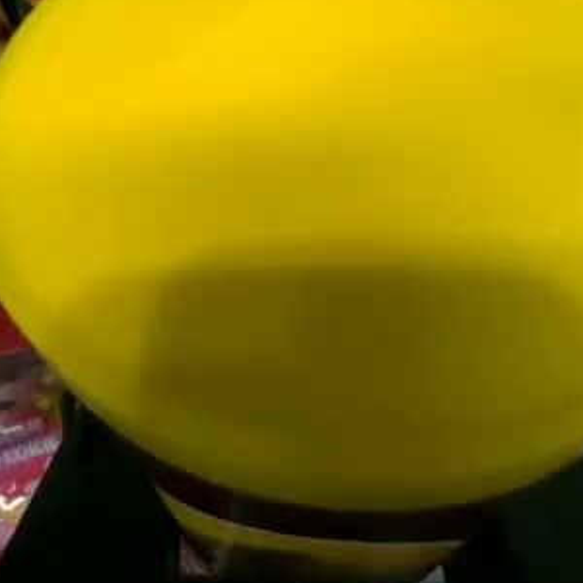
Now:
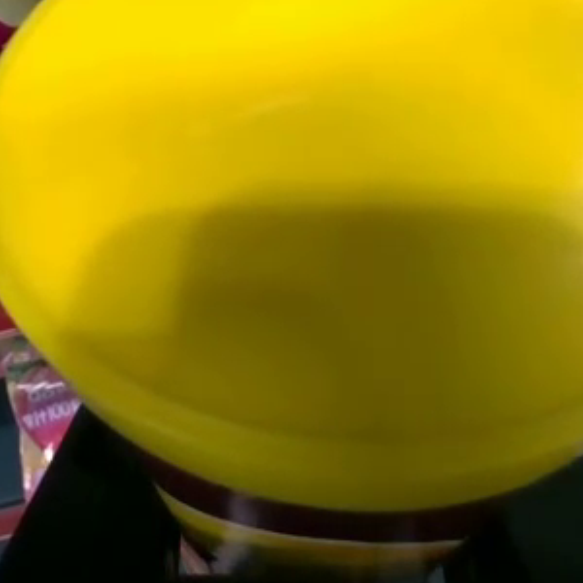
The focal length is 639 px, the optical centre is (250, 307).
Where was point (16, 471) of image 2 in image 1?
out of view
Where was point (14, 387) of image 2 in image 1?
out of view
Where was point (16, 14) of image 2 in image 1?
out of view
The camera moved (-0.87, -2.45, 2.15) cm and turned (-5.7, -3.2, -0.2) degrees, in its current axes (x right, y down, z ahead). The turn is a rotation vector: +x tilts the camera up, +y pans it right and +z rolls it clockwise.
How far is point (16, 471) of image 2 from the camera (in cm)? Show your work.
Same point in image 1: out of view, so can't triangulate
Depth ≈ 73.7 cm
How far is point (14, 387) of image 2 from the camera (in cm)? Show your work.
Same point in image 1: out of view, so can't triangulate
Depth ≈ 74.8 cm
